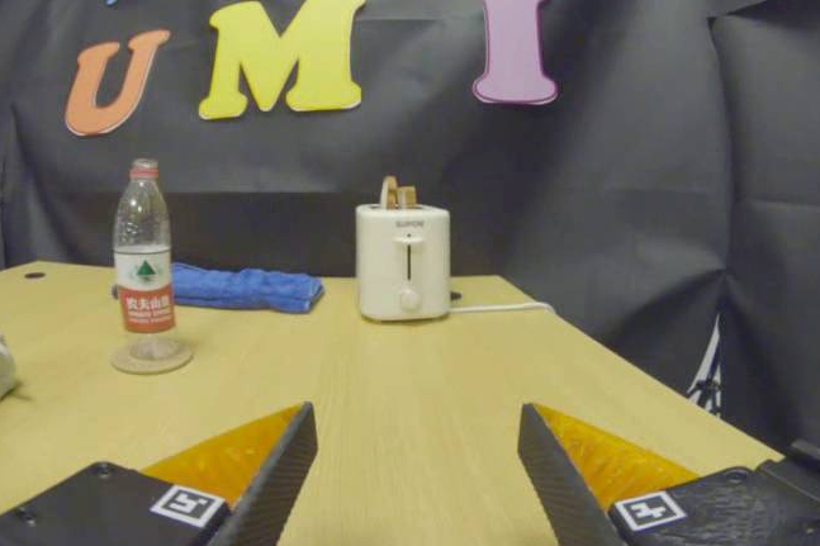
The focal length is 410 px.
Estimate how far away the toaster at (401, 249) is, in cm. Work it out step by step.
Actual span ≈ 12.6 cm
Edges: (355, 249), (450, 249)
Apparent span = 450 − 355 = 95 px
Distance from the camera = focal length × actual span / apparent span = 410 × 12.6 / 95 = 54.4 cm
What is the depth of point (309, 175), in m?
0.72
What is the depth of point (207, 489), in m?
0.07
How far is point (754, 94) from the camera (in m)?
0.51
